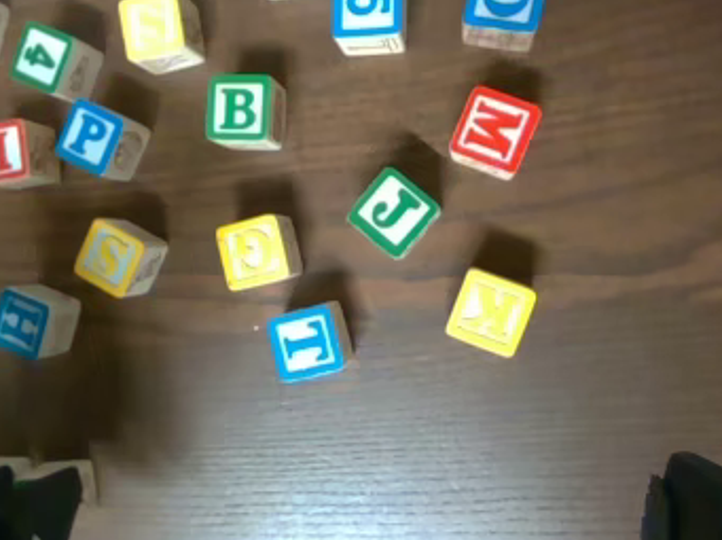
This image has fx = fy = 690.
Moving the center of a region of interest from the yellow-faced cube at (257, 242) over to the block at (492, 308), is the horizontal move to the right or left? Right
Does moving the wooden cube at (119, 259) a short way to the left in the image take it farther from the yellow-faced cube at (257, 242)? Yes
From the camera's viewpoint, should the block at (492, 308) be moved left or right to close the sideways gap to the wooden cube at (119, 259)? Left
